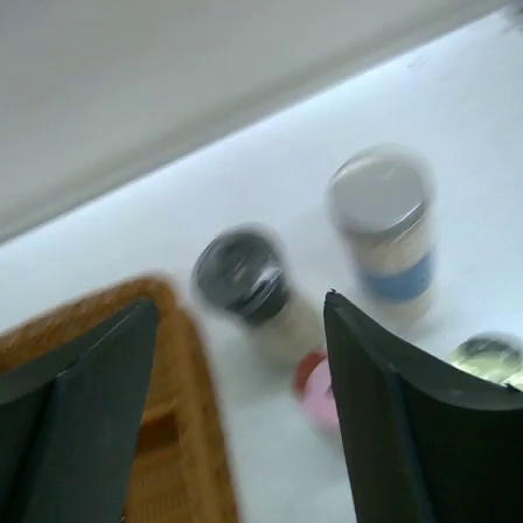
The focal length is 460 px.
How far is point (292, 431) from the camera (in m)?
0.365
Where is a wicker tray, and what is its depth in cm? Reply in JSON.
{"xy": [167, 469], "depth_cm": 37.7}
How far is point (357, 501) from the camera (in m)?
0.102
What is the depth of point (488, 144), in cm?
42.9
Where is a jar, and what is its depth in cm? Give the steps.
Position in the image: (377, 193)
Edges: (341, 234), (430, 229)
Size in the image = √((430 − 341)² + (234 − 229)²) = 89 px
True size ≈ 5.3 cm
Depth = focal length × true size / size in the image = 460 × 5.3 / 89 = 27.4 cm
